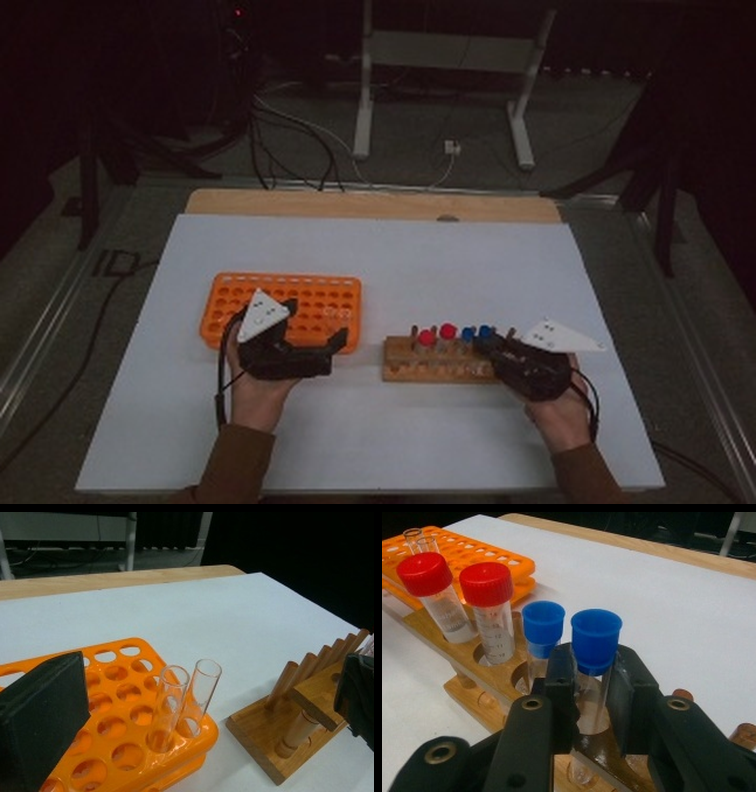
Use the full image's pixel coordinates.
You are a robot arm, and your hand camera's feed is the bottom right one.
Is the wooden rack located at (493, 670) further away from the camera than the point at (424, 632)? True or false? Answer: false
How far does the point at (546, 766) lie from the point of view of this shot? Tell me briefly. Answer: The range from the camera to the point at (546, 766) is 0.05 m.
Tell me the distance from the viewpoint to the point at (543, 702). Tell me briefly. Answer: From the lens, the point at (543, 702) is about 0.07 m away.
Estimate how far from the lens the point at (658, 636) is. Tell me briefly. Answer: Along the camera's viewing axis, the point at (658, 636) is 0.26 m out.
